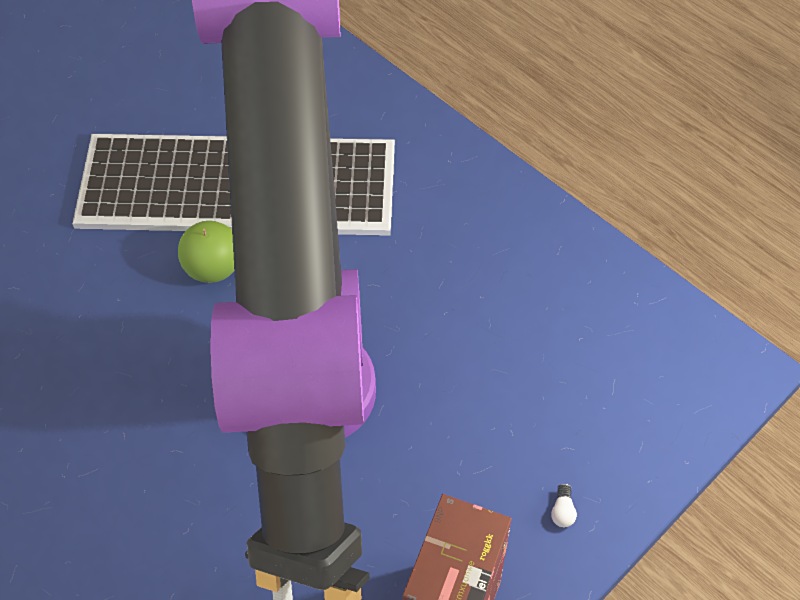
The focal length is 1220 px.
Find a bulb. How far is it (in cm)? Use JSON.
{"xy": [563, 507], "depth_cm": 117.7}
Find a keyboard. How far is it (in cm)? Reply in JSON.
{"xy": [199, 183], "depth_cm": 139.8}
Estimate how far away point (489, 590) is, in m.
1.04
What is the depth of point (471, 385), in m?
1.27
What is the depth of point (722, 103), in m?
2.44
